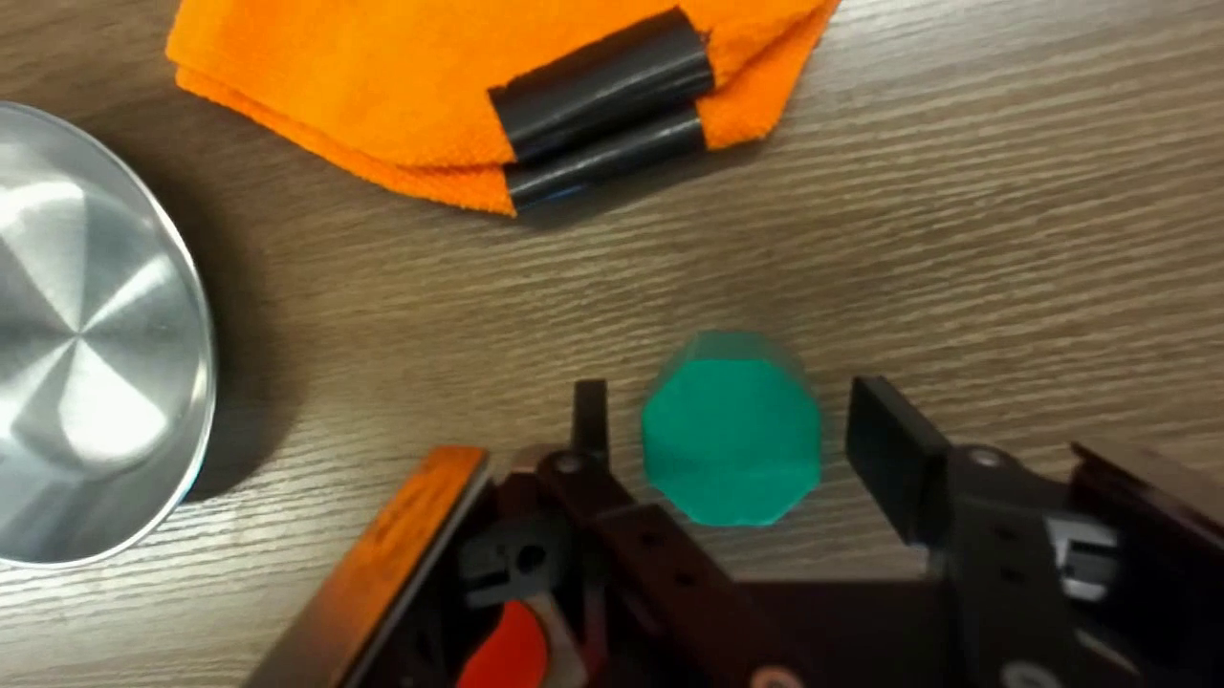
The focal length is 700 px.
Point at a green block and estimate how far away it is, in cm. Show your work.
Location: (732, 412)
Edge pixels: (643, 428), (819, 428)
Span in pixels = 819 − 643 = 176 px
True span ≈ 4.1 cm
Depth = focal length × true span ÷ span in pixels = 700 × 4.1 ÷ 176 = 16.3 cm
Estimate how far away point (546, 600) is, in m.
0.214
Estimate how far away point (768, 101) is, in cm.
17.7
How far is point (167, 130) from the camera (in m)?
0.218
